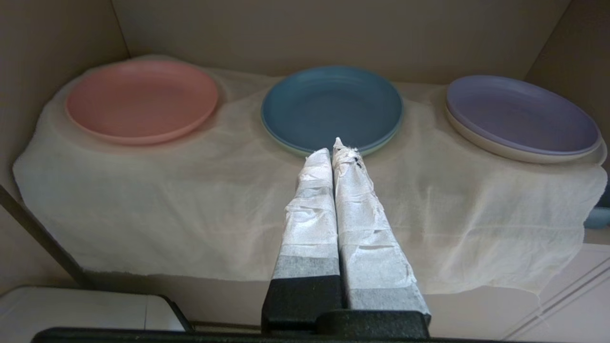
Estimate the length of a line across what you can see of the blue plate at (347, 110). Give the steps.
Physical span: about 18.4 cm
Edges: (261, 111), (403, 110)
Span in pixels = sqrt((403 - 261)^2 + (111 - 110)^2) = 142 px
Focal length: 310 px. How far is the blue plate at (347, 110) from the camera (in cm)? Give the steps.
Distance = focal length * physical span / span in pixels = 310 * 18.4 / 142 = 40.2 cm
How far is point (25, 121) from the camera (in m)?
0.375
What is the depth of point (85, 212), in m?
0.357
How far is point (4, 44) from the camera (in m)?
0.346
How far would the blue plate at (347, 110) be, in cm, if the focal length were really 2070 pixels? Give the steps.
Distance = focal length * physical span / span in pixels = 2070 * 18.4 / 142 = 268.2 cm
